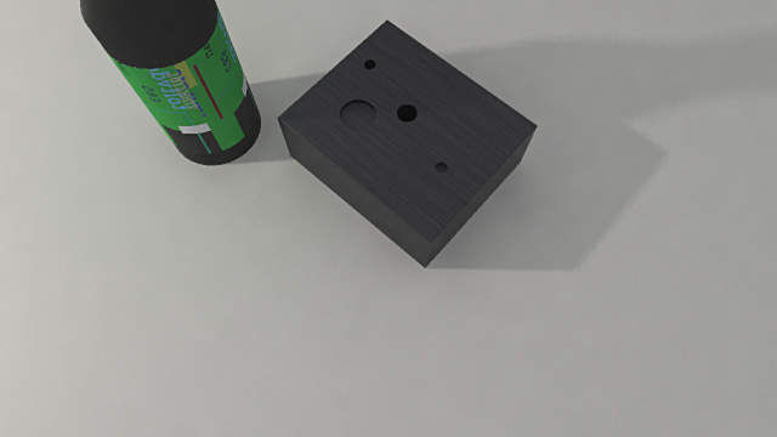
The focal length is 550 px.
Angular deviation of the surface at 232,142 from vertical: 1°
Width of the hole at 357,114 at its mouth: 0.02 m
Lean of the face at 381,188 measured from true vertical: 90°
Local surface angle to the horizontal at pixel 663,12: 0°
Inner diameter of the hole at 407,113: 0.01 m
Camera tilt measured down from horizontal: 68°
